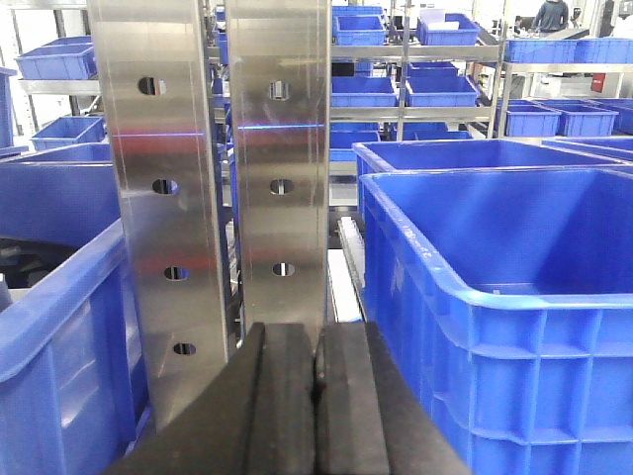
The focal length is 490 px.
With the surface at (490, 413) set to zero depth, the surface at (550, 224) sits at 389 mm.
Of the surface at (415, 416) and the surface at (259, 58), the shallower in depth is the surface at (415, 416).
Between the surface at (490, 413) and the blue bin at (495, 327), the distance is 50 mm.
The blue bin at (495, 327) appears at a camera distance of 246 mm.
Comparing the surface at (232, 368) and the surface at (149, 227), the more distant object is the surface at (149, 227).
